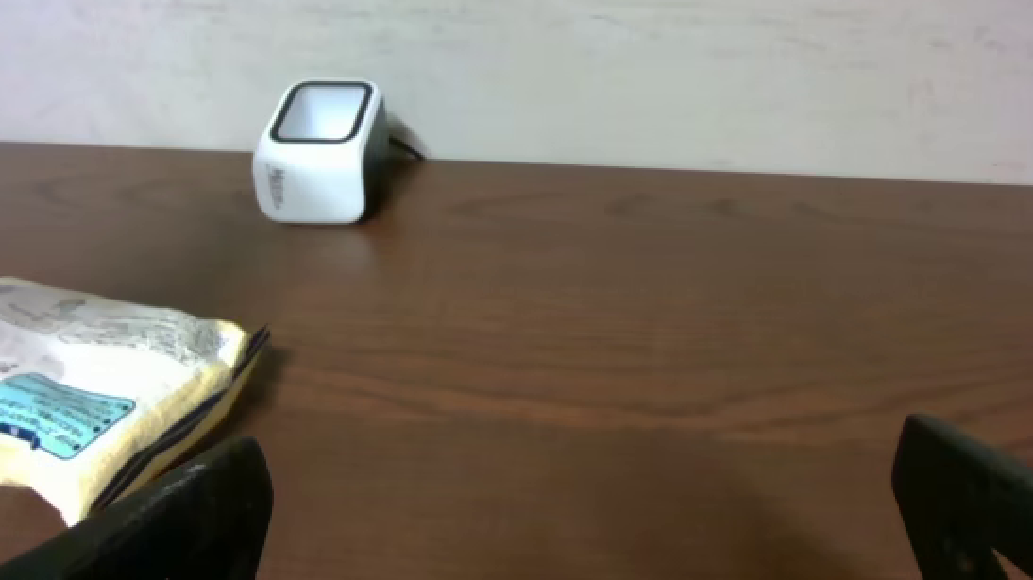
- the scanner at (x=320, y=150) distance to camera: 46.9 cm.
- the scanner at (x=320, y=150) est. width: 11.1 cm.
